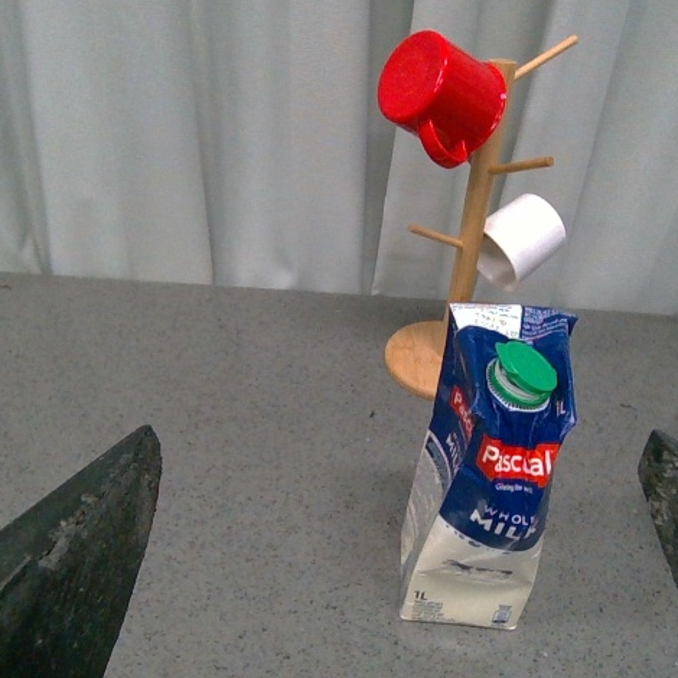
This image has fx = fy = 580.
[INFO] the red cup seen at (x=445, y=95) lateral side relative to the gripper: Right
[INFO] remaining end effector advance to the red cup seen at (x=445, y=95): 34.8 cm
